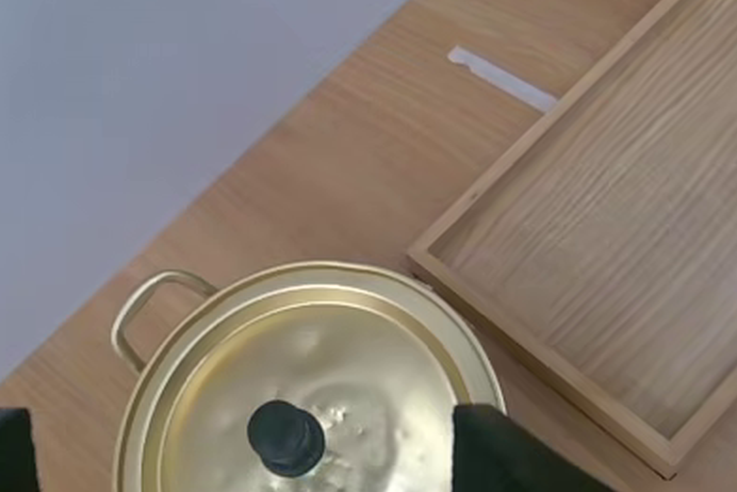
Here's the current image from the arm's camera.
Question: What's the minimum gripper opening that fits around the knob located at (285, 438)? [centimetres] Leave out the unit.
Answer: 3.4

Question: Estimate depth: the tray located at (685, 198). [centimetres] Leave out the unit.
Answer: 36.8

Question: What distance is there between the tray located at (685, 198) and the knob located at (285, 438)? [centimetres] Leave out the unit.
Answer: 23.9

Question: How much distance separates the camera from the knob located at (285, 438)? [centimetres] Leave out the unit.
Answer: 27.4

